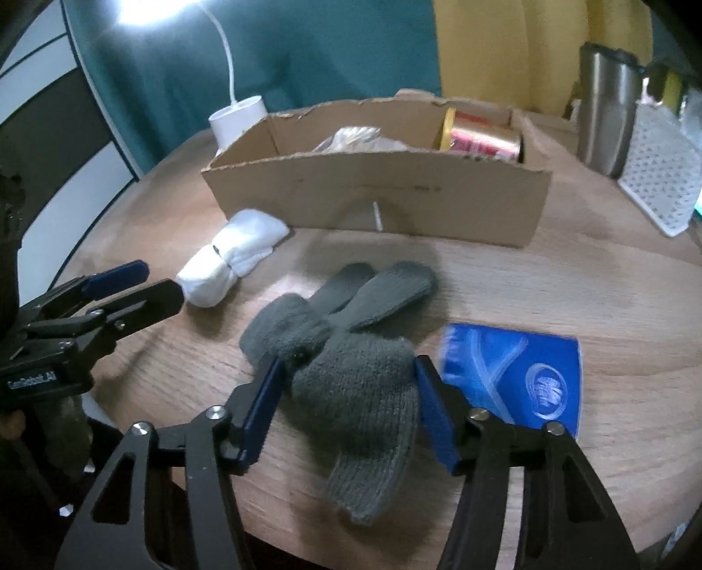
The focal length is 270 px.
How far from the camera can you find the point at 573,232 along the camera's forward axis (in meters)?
0.164

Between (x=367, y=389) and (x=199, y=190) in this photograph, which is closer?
(x=367, y=389)

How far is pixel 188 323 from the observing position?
0.597 ft

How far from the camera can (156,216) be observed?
12.34 inches

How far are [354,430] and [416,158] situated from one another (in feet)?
0.443

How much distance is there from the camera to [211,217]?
10.49 inches

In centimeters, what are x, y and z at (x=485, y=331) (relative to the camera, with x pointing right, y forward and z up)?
(6.5, 12.0, -2.2)

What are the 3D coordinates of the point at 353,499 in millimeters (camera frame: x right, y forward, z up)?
(1, 87, -88)

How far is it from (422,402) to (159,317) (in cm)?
12.6

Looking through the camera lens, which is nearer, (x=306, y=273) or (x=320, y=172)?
(x=320, y=172)

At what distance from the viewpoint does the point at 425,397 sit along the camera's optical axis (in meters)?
0.095

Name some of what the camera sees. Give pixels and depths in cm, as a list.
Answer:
- cardboard box (373, 197): 16.8 cm
- gold-and-red tin (484, 135): 16.6 cm
- flat blue packet (515, 375): 10.2 cm
- crinkled packet (355, 139): 20.8 cm
- round wooden table (573, 282): 14.0 cm

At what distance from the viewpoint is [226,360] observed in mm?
157

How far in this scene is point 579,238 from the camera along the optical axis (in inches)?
6.28

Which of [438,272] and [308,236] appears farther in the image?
[308,236]

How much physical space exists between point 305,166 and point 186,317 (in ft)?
0.471

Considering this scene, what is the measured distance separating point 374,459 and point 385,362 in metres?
0.042

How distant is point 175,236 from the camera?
26.5 cm
